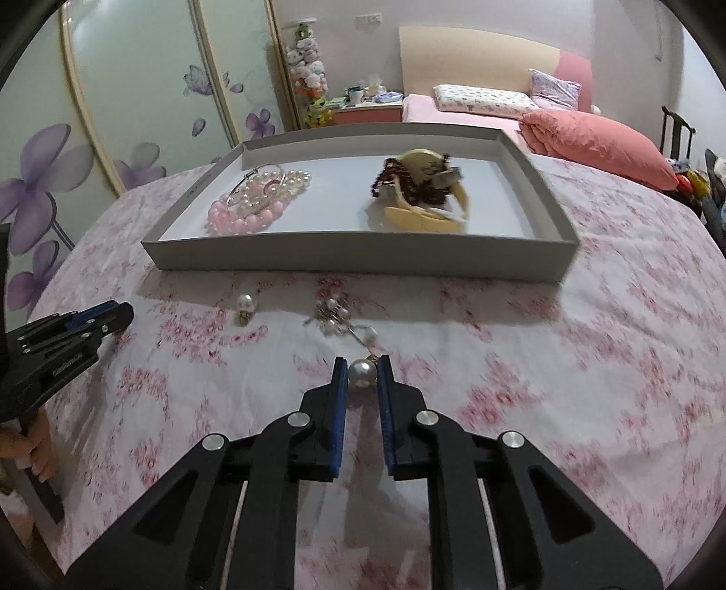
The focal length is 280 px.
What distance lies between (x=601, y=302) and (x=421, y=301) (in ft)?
0.413

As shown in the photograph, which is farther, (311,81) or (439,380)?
(311,81)

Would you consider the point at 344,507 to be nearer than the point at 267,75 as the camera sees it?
Yes

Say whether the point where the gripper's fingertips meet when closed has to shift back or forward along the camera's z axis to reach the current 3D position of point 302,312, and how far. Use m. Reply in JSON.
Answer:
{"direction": "forward", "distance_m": 0.031}

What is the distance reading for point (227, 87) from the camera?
3.568ft

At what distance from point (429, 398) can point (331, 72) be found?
227.9cm

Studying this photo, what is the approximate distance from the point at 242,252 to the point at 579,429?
0.220 metres

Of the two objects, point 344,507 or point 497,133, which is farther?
point 497,133

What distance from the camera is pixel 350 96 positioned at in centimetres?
157.4

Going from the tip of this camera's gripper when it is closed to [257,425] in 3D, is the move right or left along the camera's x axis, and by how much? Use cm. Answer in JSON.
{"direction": "left", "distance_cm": 5.2}

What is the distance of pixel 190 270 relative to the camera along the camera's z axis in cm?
20.1

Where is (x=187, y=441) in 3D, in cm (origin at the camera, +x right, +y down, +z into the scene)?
(-9.4, 7.8, 11.3)

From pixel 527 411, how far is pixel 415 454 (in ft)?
0.251

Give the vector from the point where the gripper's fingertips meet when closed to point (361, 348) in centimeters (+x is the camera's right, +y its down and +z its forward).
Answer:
(-0.2, -0.9, 1.1)

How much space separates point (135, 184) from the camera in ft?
2.440

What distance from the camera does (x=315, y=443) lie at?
0.226ft

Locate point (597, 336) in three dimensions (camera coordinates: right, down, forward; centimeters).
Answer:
(13.9, 2.5, 12.1)

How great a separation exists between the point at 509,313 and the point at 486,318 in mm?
15

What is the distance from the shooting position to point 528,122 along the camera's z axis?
3.184 feet

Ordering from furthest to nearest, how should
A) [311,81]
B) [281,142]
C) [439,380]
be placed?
[311,81]
[281,142]
[439,380]

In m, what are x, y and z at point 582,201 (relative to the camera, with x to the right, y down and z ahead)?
(0.221, -0.094, 0.206)

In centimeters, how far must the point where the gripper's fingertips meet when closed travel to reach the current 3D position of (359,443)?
3.4

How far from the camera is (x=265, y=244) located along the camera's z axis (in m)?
0.162

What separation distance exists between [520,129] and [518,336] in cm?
152.8

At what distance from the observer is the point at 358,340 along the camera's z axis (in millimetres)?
144

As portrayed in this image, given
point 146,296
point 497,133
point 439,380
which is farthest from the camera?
point 497,133

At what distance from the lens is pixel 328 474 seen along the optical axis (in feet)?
0.203
